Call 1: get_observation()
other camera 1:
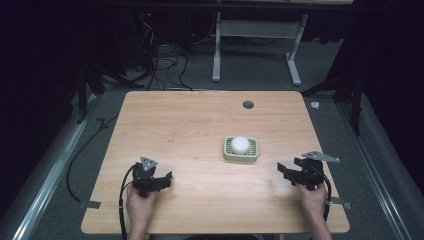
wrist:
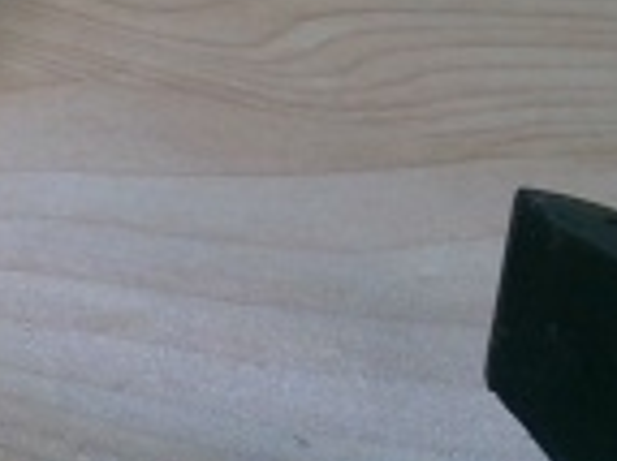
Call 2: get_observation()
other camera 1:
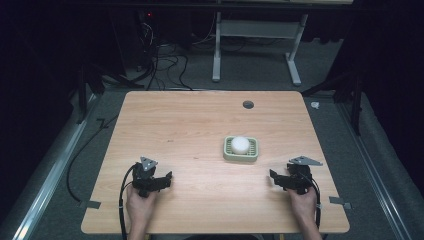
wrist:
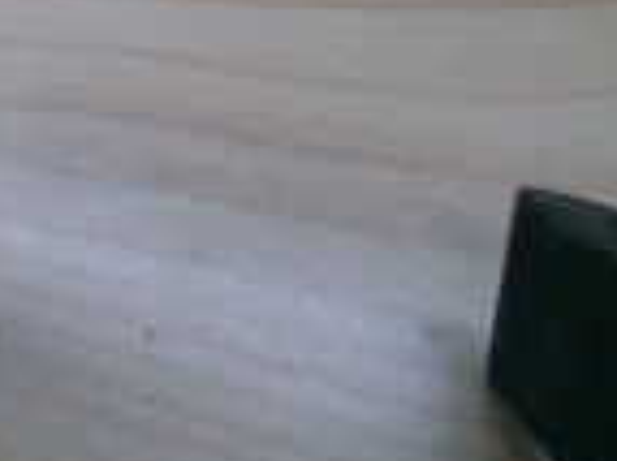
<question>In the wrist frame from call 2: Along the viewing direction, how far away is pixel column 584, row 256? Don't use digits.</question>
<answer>Nine centimetres</answer>
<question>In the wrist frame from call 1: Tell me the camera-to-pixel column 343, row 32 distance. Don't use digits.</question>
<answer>Nineteen centimetres</answer>
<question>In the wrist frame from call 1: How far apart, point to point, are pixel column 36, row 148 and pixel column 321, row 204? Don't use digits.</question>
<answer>Six centimetres</answer>
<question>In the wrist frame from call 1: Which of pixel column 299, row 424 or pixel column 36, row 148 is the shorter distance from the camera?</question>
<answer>Pixel column 299, row 424</answer>
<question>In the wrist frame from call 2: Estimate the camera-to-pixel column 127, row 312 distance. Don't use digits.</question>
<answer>Eleven centimetres</answer>
